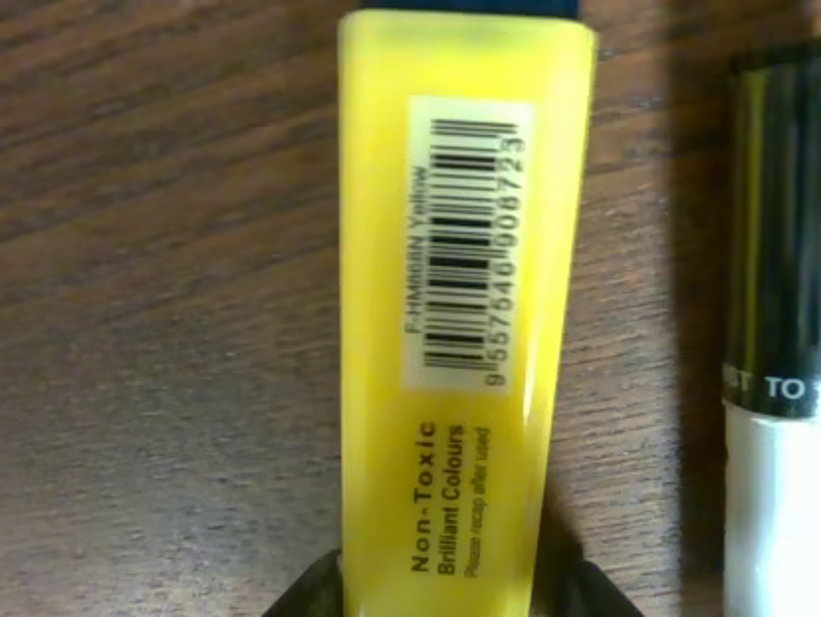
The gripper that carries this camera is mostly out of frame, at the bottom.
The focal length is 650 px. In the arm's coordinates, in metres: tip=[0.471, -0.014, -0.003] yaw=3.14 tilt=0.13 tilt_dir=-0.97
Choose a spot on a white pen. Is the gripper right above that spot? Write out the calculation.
White pen: pixel (808, 86)
Going straight down, the gripper lands at: (454, 590)
Offset right in the picture ≈ 0.035 m
Offset up in the picture ≈ 0.068 m
Picture right, in the arm's axes = (cos(yaw), sin(yaw)) = (cos(3.14), sin(3.14)) = (-1.000, 0.002)
Picture up, in the arm's axes = (-sin(yaw), cos(yaw)) = (-0.002, -1.000)
Move = offset right × picture right + offset up × picture up = 0.035 × (-1.000, 0.002) + 0.068 × (-0.002, -1.000) = (-0.035, -0.068) m
Target = tip + move = (0.471, -0.014) + (-0.035, -0.068) = (0.436, -0.082) m
Length of the move = √((-0.035)² + (-0.068)²) = 0.076 m
Lined up (within 0.02 m)? 0.076 ≥ 0.02, so no
